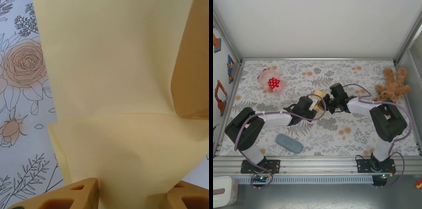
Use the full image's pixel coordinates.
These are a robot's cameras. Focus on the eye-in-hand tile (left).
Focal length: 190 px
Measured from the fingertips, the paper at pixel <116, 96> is 6.4 centimetres away.
